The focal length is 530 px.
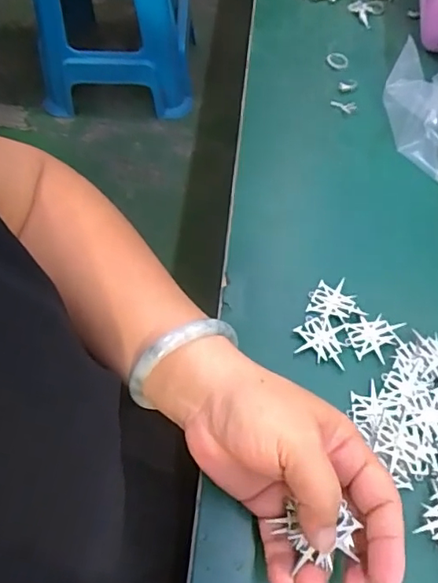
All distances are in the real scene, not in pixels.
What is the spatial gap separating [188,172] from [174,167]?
36 millimetres

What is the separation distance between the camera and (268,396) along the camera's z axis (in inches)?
10.21

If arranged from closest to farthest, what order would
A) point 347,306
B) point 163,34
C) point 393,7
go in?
point 347,306, point 393,7, point 163,34

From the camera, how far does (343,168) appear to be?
44.6 centimetres

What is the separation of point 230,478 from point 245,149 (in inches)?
10.93

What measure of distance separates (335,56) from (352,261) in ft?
0.744

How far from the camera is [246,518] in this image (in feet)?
1.027

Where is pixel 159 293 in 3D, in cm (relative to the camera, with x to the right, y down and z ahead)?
(-3.5, 0.1, 31.2)

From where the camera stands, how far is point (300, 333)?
36.2 centimetres

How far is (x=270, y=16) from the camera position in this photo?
0.538 meters

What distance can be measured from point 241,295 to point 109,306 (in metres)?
0.112

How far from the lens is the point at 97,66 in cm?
131.8

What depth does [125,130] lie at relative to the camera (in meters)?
1.426

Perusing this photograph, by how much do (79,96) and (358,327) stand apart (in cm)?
126.1

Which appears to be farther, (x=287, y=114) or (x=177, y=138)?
(x=177, y=138)

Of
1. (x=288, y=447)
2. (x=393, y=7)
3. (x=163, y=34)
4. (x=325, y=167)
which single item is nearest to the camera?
(x=288, y=447)

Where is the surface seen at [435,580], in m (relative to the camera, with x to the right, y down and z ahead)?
(0.117, 0.156, 0.296)

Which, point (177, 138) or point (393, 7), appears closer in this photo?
point (393, 7)

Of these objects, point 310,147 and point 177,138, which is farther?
point 177,138

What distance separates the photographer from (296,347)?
1.182ft

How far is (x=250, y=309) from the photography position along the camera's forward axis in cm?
37.5

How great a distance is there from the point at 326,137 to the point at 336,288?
0.519 ft

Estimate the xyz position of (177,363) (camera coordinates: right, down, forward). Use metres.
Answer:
(-0.022, 0.038, 0.285)
